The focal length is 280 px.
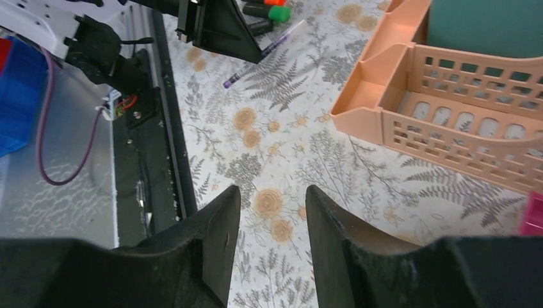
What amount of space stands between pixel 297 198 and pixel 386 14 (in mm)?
270

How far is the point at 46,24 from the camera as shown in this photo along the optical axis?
408 mm

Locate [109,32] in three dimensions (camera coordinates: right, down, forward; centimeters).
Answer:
(-28.5, -21.5, 47.4)

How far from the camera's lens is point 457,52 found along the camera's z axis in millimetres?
262

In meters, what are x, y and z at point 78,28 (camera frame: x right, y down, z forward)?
(-0.313, -0.205, 0.438)

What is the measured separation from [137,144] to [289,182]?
12.45 inches

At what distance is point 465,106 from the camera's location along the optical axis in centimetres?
32.2

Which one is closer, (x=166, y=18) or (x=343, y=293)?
(x=343, y=293)

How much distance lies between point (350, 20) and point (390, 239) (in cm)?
44.0

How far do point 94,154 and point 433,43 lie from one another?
24.08 inches

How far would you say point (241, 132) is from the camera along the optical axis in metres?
0.439

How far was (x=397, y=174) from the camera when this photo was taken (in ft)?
1.075

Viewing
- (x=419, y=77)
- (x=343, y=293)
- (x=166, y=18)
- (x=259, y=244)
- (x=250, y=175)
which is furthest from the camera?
(x=166, y=18)

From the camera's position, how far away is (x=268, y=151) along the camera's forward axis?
40.8cm

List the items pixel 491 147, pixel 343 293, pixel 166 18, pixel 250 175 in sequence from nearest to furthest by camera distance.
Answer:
pixel 343 293
pixel 491 147
pixel 250 175
pixel 166 18

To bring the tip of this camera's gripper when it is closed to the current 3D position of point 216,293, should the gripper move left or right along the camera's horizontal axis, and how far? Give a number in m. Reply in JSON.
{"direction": "left", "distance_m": 0.018}

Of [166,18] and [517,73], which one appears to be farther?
[166,18]

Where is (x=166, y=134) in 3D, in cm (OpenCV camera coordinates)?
(-19.6, -4.1, 50.2)

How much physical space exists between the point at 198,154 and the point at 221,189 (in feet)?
0.267

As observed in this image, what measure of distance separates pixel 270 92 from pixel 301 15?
15.7 centimetres

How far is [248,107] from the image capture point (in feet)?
1.483

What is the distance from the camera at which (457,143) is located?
27.8 centimetres

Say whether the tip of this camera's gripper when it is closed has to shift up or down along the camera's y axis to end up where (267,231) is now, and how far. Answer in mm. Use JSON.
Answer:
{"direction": "down", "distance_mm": 79}

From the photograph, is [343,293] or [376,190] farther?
[376,190]

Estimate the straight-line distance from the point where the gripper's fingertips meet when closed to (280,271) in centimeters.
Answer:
22.6

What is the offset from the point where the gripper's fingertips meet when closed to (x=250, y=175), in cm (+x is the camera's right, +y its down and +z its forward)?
(-3.3, 0.8, 25.5)

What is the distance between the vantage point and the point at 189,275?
63mm
